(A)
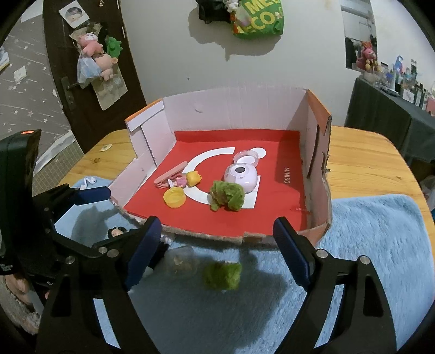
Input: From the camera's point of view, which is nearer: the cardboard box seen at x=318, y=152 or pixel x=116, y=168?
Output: The cardboard box seen at x=318, y=152
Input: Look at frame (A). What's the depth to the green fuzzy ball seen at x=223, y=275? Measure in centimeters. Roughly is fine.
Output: ~13 cm
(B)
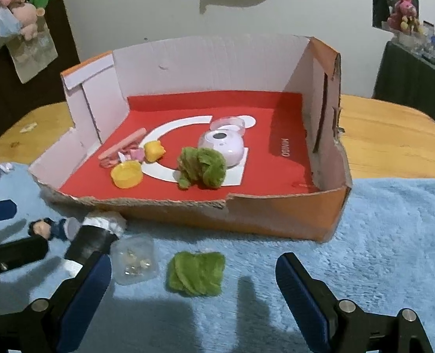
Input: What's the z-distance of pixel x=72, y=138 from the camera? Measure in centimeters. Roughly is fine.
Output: ~25 cm
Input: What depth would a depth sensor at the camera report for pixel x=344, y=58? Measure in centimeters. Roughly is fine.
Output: ~104 cm
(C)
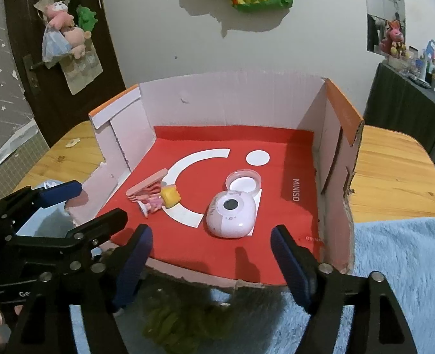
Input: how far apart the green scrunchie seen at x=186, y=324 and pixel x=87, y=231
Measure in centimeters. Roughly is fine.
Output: ~9 cm
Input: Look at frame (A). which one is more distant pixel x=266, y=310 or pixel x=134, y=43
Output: Pixel x=134, y=43
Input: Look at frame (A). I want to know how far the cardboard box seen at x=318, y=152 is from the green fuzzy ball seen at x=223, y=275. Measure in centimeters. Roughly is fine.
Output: ~18 cm
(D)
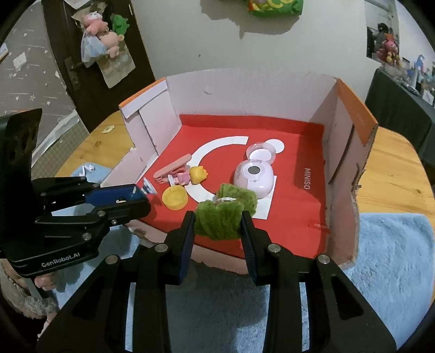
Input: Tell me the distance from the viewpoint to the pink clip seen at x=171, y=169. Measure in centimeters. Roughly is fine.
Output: ~21 cm
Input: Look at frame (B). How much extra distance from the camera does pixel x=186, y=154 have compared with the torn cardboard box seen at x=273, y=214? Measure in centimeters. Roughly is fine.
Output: ~6 cm
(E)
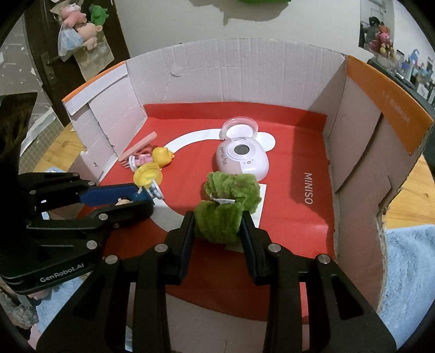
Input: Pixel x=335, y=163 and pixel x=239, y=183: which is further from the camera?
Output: Pixel x=335, y=163
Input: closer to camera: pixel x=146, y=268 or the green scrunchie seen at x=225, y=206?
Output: Pixel x=146, y=268
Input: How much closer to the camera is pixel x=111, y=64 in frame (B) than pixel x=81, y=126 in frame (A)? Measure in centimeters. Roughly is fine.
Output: 56 cm
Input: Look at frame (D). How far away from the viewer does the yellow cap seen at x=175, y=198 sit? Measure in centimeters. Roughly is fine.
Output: ~19 cm
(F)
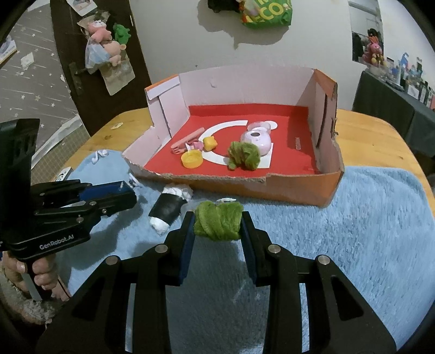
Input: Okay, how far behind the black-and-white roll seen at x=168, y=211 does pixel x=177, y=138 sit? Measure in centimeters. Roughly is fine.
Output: ~14 cm
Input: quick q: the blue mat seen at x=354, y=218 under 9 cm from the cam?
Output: No
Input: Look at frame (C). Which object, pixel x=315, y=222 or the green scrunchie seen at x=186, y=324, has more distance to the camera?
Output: Pixel x=315, y=222
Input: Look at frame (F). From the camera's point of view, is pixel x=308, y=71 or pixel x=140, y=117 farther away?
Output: Pixel x=140, y=117
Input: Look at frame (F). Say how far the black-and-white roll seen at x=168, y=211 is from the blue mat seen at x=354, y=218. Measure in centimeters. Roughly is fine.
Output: ~21 cm
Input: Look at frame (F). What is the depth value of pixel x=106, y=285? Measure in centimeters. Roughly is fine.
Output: ~5 cm
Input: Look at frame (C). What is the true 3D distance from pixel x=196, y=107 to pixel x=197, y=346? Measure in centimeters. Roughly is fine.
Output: ~29 cm
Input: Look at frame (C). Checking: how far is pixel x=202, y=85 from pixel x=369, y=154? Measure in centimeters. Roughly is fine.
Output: ~29 cm
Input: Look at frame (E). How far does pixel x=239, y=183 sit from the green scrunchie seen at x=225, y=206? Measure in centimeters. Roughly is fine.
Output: ~2 cm
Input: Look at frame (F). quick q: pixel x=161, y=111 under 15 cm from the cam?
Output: No
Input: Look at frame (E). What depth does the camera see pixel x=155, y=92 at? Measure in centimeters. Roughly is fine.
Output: ~21 cm
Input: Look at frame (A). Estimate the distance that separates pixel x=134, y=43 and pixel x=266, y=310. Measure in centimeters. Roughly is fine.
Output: ~179 cm
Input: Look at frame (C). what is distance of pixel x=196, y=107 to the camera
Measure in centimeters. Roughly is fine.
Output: ~28 cm
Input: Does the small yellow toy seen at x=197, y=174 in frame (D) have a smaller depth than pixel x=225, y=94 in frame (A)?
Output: Yes
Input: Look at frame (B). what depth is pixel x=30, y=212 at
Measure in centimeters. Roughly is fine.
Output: ~21 cm
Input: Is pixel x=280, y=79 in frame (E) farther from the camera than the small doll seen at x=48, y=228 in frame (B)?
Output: No
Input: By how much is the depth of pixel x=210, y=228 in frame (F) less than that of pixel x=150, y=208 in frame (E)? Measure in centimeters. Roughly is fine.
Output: 3 cm
